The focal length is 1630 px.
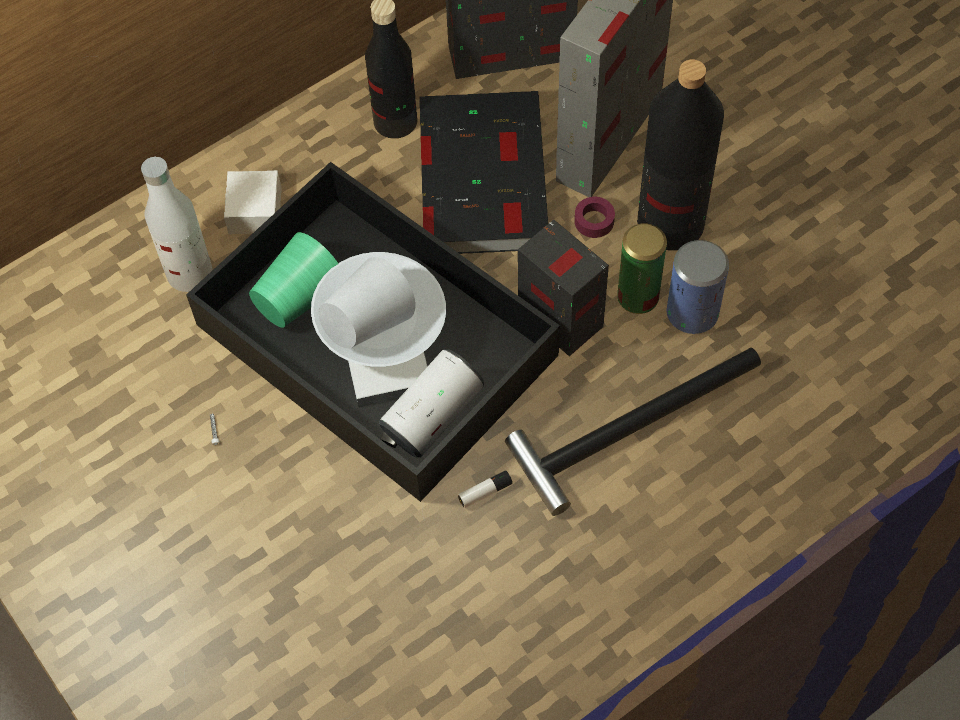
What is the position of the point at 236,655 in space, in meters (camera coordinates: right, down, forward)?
(-0.277, 0.336, 1.852)

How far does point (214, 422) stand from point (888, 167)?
94.3cm

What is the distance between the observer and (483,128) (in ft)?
7.11

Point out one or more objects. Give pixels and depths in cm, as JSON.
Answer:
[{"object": "hammer", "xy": [618, 429], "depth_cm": 195.2}, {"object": "cup", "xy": [367, 304], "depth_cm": 191.2}]

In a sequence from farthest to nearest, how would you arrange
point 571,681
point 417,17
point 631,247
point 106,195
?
point 417,17 → point 106,195 → point 631,247 → point 571,681

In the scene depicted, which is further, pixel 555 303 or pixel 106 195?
pixel 106 195

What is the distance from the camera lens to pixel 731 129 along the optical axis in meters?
2.19

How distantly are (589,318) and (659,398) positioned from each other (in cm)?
13.0

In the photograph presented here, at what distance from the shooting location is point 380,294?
1.92 meters

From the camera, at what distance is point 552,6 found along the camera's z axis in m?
2.15

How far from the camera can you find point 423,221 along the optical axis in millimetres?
2096

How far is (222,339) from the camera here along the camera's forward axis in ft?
6.66

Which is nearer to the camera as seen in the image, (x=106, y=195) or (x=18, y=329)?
(x=18, y=329)

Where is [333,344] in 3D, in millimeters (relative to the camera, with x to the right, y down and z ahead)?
(-177, -19, 1965)

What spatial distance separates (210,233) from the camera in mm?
2131

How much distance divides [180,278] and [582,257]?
519 millimetres

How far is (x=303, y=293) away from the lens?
2.00 meters

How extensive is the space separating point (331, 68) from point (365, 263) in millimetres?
703
